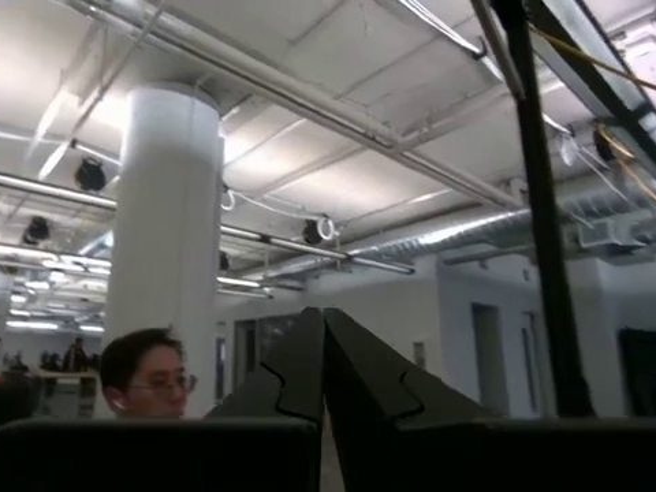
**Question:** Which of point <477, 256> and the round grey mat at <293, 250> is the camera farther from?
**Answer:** There isn't a round grey mat in this view.

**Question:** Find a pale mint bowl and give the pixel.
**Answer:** I don't see any pale mint bowl in this image.

**Question:** Is point <144, 208> set back farther from the camera than the person at <149, 372>? Reply YES or NO.
**Answer:** YES

